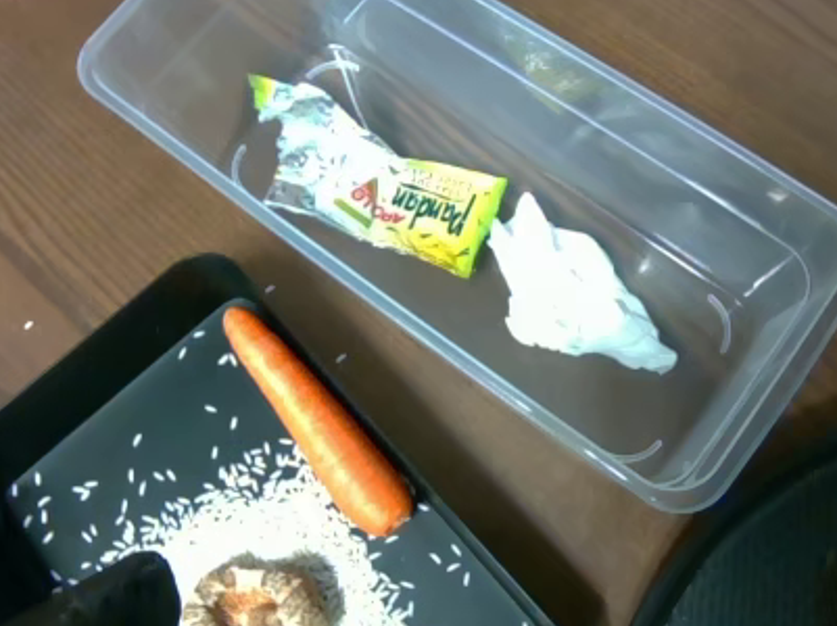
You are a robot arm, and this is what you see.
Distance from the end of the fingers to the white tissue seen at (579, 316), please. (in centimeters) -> 23.0 cm
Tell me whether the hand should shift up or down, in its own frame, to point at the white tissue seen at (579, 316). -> down
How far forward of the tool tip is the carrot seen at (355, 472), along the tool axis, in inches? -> 7.2 in
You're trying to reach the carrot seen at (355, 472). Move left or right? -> left
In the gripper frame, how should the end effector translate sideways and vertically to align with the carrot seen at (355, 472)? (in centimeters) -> 6.5 cm left, 11.8 cm down
